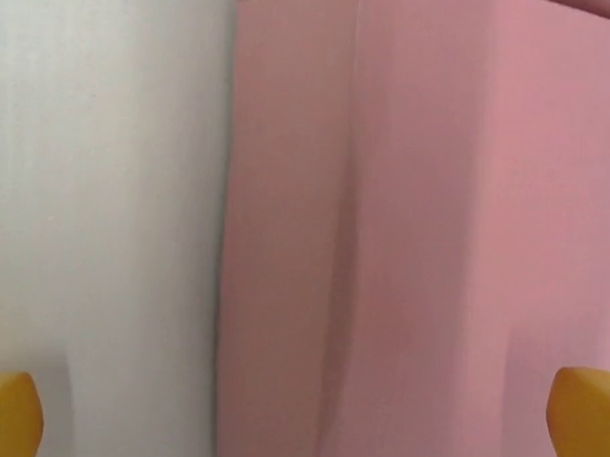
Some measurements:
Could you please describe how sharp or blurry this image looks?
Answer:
Rather soft and blurry.
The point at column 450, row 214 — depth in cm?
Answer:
~8.7 cm
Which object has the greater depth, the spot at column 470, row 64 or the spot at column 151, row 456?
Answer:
The spot at column 151, row 456
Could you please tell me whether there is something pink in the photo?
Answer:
Yes, there is.
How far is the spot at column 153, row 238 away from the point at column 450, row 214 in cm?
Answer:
~6.1 cm
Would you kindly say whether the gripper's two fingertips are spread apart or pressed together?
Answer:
Spread apart.
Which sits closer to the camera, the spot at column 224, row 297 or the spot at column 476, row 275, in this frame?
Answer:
The spot at column 476, row 275
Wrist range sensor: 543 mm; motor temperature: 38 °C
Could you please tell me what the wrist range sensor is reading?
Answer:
543 mm
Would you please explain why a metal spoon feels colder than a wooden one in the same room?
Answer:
Metal conducts heat away from your hand faster than wood does.
